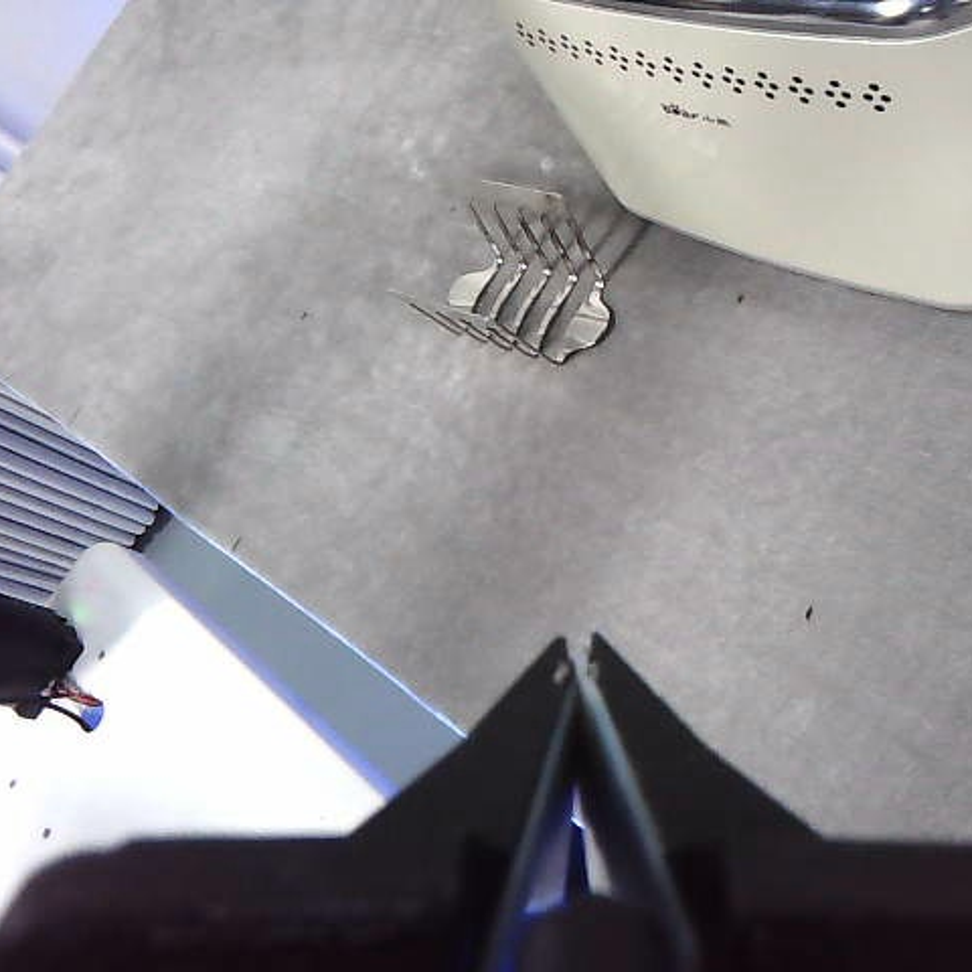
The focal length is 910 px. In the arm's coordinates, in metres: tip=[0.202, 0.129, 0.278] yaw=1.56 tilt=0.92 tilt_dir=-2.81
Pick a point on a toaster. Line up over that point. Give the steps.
Toaster: pixel (849, 142)
Going straight down, the gripper lands at: (857, 870)
Error right in the image ≈ 0.043 m
Error up in the image ≈ 0.221 m
Image right, in the arm's axes = (cos(yaw), sin(yaw)) = (cos(1.56), sin(1.56)) = (0.011, 1.000)
Image up, in the arm's axes = (-sin(yaw), cos(yaw)) = (-1.000, 0.011)
Move = error right · image right + error up · image up = 0.043 · (0.011, 1.000) + 0.221 · (-1.000, 0.011) = (-0.221, 0.045) m
Target = tip + move = (0.202, 0.129) + (-0.221, 0.045) = (-0.019, 0.174) m
Distance to move = √((-0.221)² + 0.045²) = 0.226 m
Lined up before the move (within 0.02 m)? 0.226 ≥ 0.02, so no
